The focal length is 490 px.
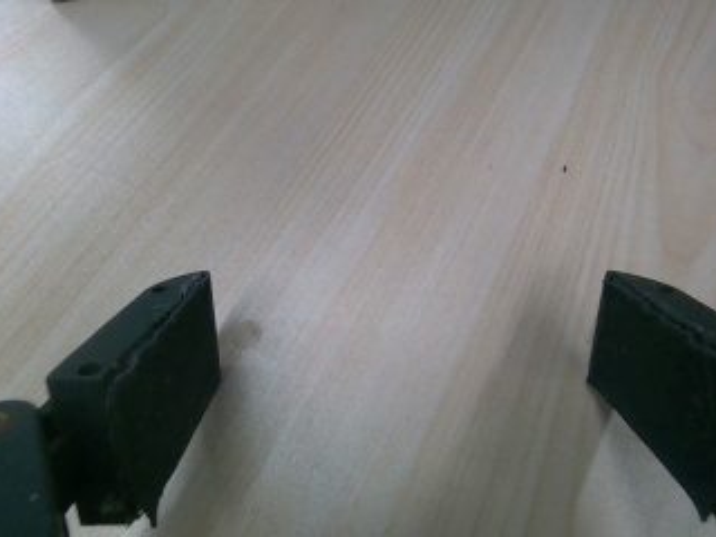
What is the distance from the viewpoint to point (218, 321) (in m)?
0.107

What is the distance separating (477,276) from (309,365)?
0.043 metres

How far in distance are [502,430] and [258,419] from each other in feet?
0.161

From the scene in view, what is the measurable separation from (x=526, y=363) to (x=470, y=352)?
0.012m

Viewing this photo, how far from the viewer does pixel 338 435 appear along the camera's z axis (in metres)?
0.097

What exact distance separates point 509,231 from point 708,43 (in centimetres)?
9.9

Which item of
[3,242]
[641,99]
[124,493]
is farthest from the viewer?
[641,99]

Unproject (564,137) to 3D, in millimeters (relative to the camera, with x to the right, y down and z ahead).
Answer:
(56, -35, 131)

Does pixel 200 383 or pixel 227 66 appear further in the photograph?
pixel 227 66

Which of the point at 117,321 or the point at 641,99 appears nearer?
the point at 117,321

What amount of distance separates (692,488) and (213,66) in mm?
146

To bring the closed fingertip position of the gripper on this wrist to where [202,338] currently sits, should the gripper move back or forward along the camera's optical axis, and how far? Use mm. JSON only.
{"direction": "back", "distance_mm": 27}

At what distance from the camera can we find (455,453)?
9.5 centimetres

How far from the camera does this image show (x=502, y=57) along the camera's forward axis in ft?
0.474

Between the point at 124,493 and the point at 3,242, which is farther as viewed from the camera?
the point at 3,242

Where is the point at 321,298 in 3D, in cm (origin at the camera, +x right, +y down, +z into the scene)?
(-0.8, 0.7, 10.9)

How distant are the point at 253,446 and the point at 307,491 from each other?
1.4 centimetres

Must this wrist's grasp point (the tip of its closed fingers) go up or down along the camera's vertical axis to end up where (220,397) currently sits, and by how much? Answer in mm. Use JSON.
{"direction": "down", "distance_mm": 19}

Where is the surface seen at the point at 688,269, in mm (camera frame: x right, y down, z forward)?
(78, 0, 114)

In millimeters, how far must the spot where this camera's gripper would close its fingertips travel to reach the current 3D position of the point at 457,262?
16

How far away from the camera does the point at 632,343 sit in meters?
0.080

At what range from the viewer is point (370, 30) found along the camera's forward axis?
0.149 m

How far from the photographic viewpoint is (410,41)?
0.482 feet

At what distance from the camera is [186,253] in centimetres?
11.4

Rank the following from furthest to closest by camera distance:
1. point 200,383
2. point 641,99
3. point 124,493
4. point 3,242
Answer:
point 641,99 → point 3,242 → point 200,383 → point 124,493

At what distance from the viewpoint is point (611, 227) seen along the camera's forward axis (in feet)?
0.390

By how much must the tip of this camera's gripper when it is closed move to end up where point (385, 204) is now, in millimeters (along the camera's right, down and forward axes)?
(-3, -23, 7)
